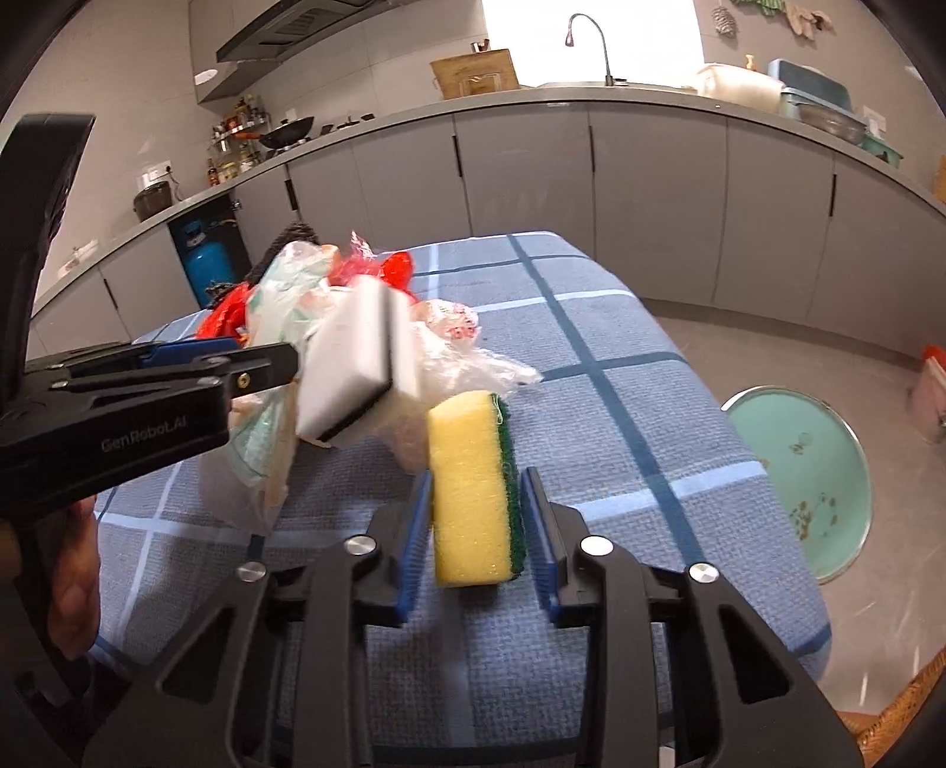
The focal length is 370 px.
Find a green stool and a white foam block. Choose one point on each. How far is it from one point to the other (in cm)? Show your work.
Green stool: pixel (780, 417), depth: about 30.5 cm
White foam block: pixel (359, 371), depth: about 11.6 cm
Offset in the image plane: about 38.7 cm
Depth offset = 30.5 - 11.6 = 18.9 cm
Straight-line distance = sqrt(offset in the image plane^2 + depth offset^2) = sqrt(38.7^2 + 18.9^2) = 43.1 cm
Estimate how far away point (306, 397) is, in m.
0.14
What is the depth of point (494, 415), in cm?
12.6
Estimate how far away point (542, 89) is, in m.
0.78
